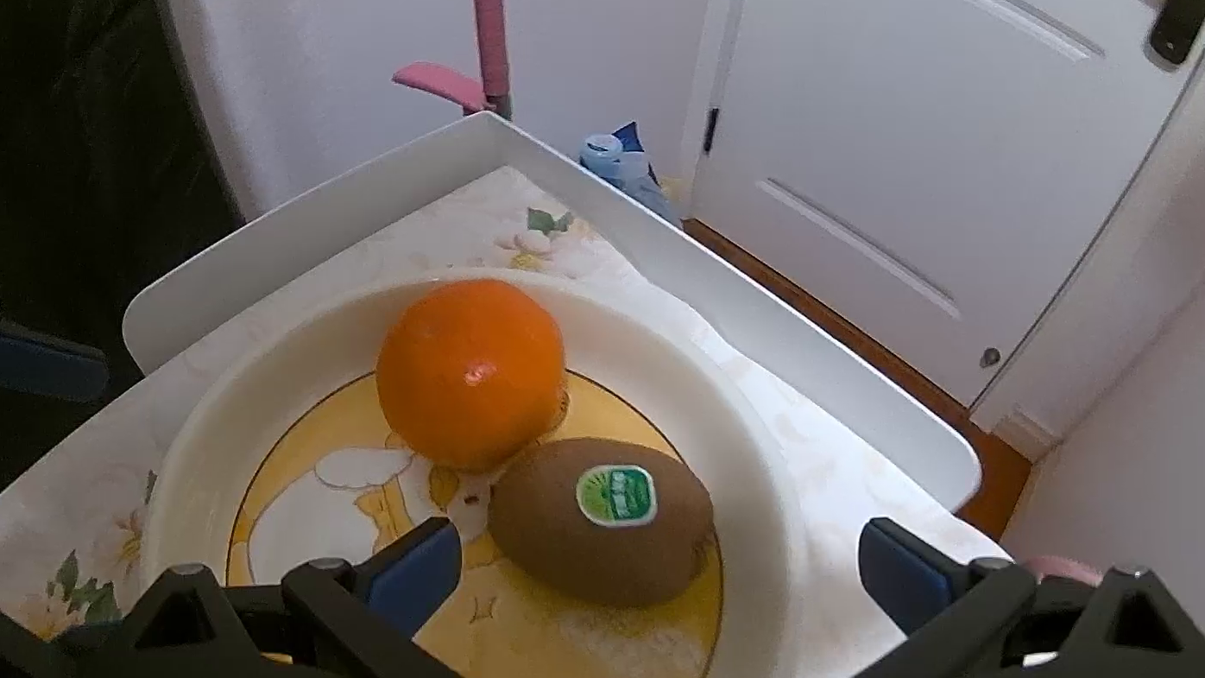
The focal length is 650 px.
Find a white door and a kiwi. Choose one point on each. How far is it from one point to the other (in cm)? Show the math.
White door: pixel (950, 59), depth ≈ 85.3 cm
Kiwi: pixel (605, 521), depth ≈ 16.6 cm
Gap across the image ≈ 72.7 cm
Depth gap = 85.3 - 16.6 = 68.7 cm
Total distance = sqrt(gap across the image^2 + depth gap^2) = sqrt(72.7^2 + 68.7^2) = 100.0 cm
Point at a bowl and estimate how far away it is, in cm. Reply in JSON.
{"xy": [217, 396], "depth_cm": 17.7}
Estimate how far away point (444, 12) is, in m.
0.699
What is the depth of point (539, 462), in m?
0.178
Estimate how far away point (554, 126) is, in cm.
102.2
